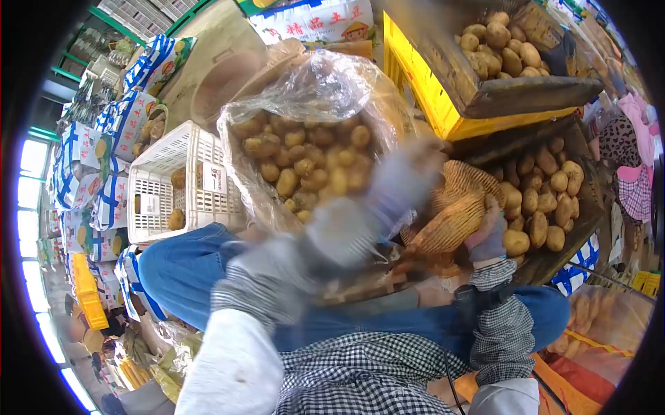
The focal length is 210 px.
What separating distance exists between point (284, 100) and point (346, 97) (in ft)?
0.565

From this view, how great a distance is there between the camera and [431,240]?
14.23 inches

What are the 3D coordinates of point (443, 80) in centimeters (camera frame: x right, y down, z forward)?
(18.5, -23.9, 31.8)

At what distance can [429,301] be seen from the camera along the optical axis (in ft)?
1.561

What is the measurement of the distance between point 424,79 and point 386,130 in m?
0.181

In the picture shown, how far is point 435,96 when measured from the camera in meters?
0.412

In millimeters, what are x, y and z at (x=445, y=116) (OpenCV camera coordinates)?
(217, -196, 392)

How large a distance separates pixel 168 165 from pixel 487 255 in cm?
117.8

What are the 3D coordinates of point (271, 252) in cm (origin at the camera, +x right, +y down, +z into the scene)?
(-8.3, 5.1, 22.9)

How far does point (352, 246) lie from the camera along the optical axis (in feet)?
0.749

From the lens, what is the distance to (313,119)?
54.0 cm

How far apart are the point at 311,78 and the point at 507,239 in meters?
0.743

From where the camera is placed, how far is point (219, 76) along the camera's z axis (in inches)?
30.07

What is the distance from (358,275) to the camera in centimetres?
62.5

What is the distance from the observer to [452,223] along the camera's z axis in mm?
337

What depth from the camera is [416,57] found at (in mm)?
418
